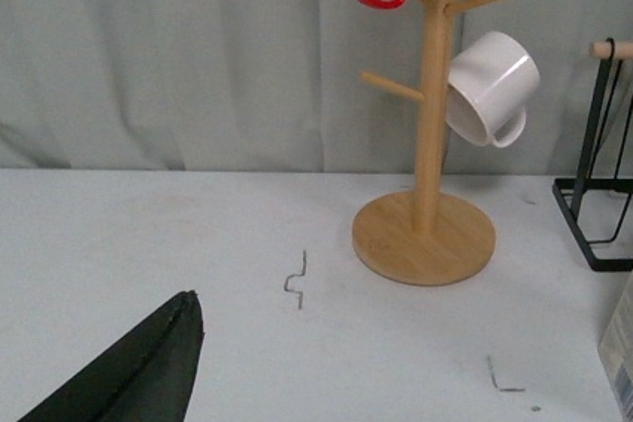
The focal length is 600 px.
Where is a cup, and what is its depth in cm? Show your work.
Position in the image: (494, 75)
Edge pixels: (471, 143), (507, 36)
Span in the image = sqrt((507 - 471)**2 + (143 - 36)**2) = 113 px
Real span ~ 9.2 cm
Distance = focal length * real span / span in the image = 600 * 9.2 / 113 = 48.8 cm
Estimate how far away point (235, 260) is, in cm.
51.1
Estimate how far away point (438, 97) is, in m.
0.452
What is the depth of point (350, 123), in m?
0.577
